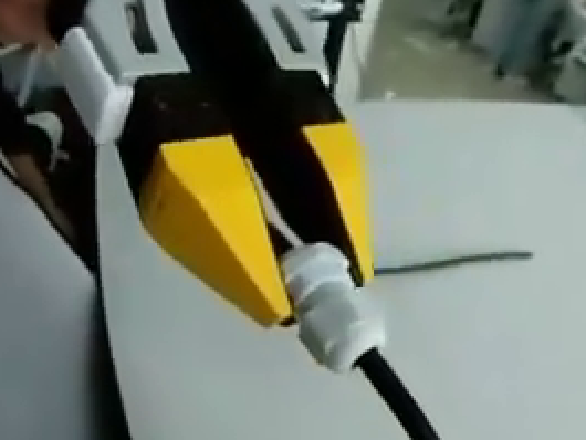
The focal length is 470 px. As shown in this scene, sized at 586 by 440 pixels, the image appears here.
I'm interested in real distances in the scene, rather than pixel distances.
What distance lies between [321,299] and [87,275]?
332 millimetres

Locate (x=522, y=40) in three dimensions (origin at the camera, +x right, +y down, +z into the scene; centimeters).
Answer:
(167.4, -145.7, 314.1)

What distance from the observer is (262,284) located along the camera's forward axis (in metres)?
0.107

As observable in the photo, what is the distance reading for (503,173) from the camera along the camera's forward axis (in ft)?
1.942

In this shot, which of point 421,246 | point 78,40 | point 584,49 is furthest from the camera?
point 584,49

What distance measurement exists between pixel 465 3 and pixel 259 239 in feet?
16.064

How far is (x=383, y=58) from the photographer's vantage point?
3394mm

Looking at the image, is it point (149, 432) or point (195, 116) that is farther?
point (149, 432)

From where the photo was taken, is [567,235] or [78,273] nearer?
[78,273]

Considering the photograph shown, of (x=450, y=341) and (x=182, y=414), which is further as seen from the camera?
(x=450, y=341)

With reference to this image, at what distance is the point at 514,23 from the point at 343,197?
3776 millimetres

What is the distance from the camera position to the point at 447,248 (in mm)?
448

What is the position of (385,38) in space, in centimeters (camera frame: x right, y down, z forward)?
(71.2, -158.1, 380.3)

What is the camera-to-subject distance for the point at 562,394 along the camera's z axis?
30.9 cm

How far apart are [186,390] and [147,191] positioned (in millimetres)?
235

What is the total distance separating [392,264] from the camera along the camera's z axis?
1.386 ft

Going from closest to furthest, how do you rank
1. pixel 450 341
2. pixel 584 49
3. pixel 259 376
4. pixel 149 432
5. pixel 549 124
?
pixel 149 432, pixel 259 376, pixel 450 341, pixel 549 124, pixel 584 49

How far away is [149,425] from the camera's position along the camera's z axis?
0.283m

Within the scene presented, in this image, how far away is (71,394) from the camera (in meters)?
0.289

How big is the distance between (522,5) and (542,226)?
10.841ft

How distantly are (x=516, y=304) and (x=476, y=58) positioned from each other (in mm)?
3947

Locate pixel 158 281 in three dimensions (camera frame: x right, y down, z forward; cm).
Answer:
(-11.7, 4.8, 38.6)

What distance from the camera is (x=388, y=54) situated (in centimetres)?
349.0
